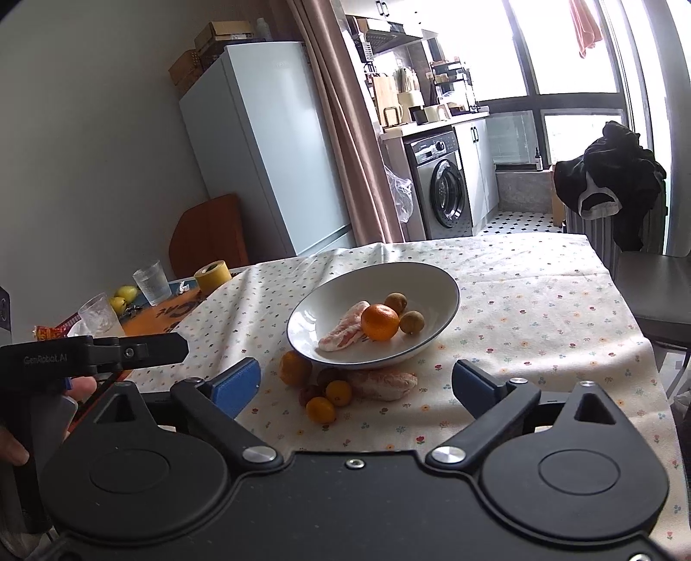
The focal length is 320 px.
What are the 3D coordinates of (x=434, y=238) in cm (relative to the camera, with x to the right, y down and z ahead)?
(48.1, -27.4, 188.5)

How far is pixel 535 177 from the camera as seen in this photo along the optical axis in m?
2.30

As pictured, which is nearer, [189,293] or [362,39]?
[189,293]

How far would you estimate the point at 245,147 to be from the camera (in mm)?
1069

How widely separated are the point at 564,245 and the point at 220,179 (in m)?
1.33

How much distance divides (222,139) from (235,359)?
107.4cm

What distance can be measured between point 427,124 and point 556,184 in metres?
0.97

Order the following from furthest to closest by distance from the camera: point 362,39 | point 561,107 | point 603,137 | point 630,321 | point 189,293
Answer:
point 561,107, point 362,39, point 603,137, point 189,293, point 630,321

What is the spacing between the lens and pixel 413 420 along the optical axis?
10.16 inches

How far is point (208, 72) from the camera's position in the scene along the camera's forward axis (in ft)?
3.19

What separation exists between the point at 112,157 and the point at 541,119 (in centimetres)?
296.0

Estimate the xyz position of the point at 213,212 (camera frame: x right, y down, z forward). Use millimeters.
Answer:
(-604, -311, 1268)

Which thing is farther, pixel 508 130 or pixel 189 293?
pixel 508 130

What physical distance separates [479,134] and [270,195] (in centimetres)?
197.7

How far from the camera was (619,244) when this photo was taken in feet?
2.90

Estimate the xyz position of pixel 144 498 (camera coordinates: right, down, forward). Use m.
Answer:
(-0.036, 0.037, 0.037)

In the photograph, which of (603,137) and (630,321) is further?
(603,137)

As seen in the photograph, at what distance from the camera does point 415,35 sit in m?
1.78

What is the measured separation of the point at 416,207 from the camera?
68.74 inches

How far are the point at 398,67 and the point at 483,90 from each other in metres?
0.79

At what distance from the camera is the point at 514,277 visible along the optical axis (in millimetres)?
404

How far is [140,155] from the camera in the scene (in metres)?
1.15

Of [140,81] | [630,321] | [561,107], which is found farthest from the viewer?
[561,107]
